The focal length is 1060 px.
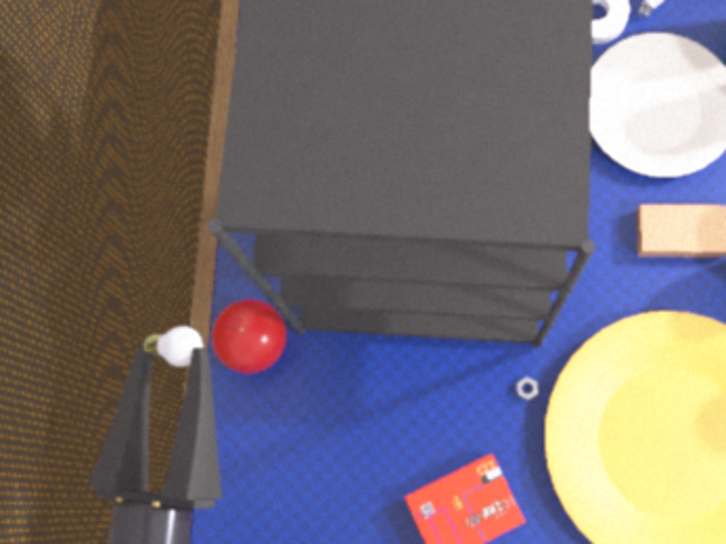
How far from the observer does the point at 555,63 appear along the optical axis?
71.6 cm

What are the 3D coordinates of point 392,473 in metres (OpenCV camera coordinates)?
(0.030, 0.204, 1.091)

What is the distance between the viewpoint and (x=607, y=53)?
1148 mm

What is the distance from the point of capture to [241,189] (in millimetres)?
714

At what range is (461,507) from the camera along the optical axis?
3.450ft

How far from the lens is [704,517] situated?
1052mm

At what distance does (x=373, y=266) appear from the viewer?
2.747 ft

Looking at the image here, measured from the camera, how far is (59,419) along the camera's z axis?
134.7cm

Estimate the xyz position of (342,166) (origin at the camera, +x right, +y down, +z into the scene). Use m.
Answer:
(-0.014, -0.071, 0.712)

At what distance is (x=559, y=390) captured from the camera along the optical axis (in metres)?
1.073

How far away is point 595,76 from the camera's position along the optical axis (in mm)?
1145
